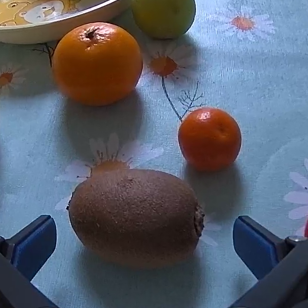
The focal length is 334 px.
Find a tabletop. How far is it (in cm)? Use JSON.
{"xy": [294, 82], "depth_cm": 23.6}
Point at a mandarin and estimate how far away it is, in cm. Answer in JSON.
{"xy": [209, 138], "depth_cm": 17.9}
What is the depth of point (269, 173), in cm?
19.2
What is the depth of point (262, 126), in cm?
21.3
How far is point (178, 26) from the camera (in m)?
0.25
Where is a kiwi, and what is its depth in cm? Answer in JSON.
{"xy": [135, 217], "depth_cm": 12.9}
